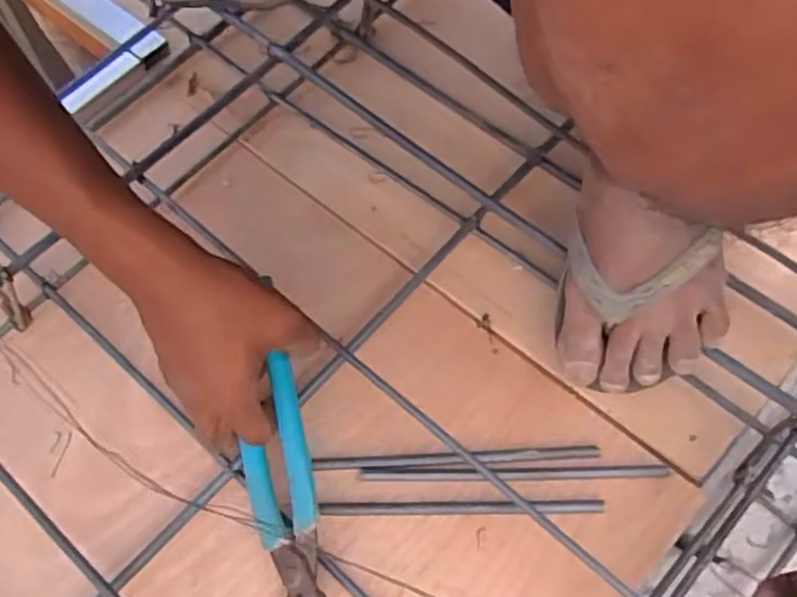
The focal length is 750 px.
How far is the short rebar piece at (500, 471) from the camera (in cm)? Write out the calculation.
Edge pixels: (358, 475), (670, 470)
True size ≈ 21.1 cm
Apparent size = √((670 − 358)² + (475 − 470)²) = 312 px
Depth = focal length × true size ÷ apparent size = 750 × 21.1 ÷ 312 = 50.7 cm
